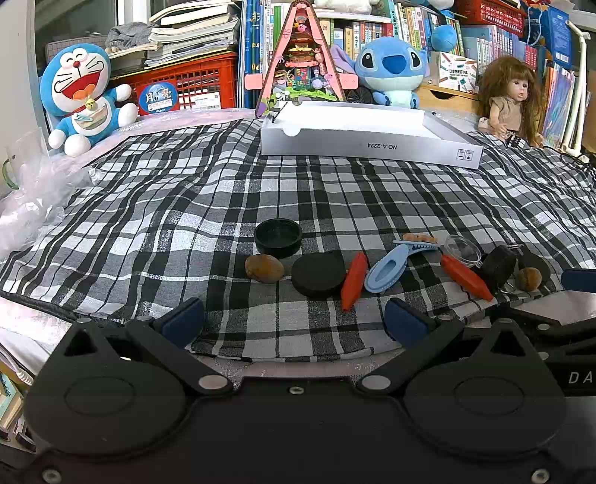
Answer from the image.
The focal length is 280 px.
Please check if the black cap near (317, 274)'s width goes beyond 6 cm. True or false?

false

